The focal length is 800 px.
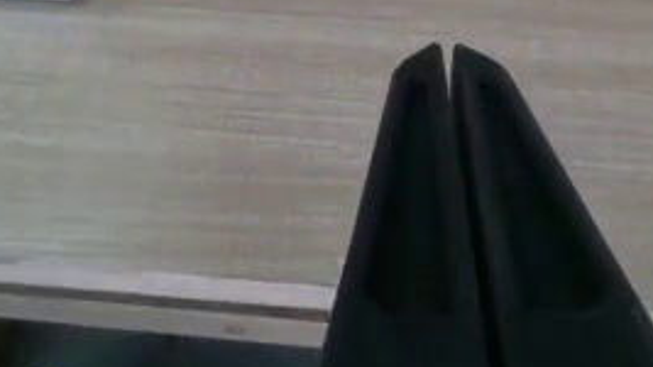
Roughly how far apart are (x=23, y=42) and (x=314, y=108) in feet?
0.50

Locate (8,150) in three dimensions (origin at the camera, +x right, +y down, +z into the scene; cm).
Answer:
(-14.6, -1.6, 37.4)

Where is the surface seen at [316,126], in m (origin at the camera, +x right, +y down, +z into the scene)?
(-0.004, -0.027, 0.368)

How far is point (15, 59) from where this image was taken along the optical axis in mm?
397

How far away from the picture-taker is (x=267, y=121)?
0.37 meters

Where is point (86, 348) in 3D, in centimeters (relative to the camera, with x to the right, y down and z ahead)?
(-31.6, 21.6, 109.6)

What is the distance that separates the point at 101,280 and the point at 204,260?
0.152 feet

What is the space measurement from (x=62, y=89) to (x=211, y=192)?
95mm

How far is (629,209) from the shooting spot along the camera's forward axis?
0.34 m

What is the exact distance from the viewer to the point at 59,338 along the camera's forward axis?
3.623 feet

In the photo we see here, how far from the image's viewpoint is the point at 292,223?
0.35 metres

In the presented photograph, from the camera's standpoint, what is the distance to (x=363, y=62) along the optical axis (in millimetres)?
382

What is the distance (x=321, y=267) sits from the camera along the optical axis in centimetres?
34.0

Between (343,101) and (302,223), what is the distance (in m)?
0.06

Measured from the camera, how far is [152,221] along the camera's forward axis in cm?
35.4

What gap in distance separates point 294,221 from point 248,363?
76.0 cm

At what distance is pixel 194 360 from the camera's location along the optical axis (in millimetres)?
1071

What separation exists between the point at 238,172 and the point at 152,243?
0.157 feet
